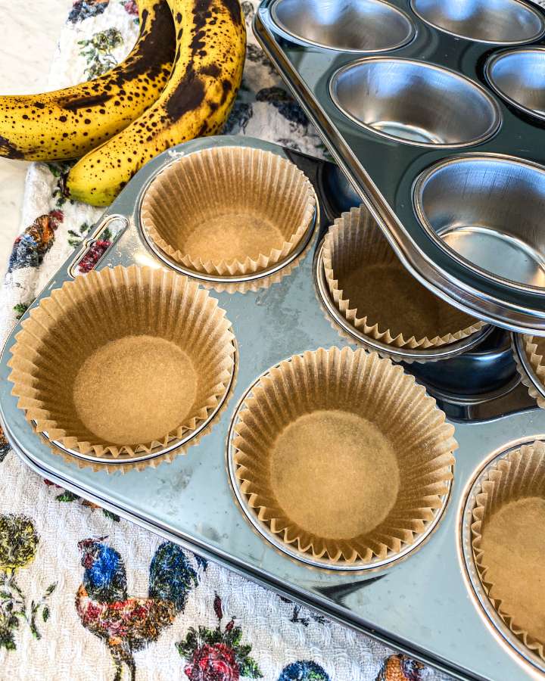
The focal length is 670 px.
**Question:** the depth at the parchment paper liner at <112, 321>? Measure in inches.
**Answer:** 9.2

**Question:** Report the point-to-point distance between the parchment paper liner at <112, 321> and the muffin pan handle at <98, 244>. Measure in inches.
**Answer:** 1.1

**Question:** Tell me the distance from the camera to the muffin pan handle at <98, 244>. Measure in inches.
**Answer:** 9.3

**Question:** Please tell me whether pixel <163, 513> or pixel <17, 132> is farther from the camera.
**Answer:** pixel <17, 132>

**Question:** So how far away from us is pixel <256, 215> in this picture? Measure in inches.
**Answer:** 10.7

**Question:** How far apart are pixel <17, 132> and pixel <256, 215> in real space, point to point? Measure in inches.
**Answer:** 3.8

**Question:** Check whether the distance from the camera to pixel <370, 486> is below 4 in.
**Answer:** no

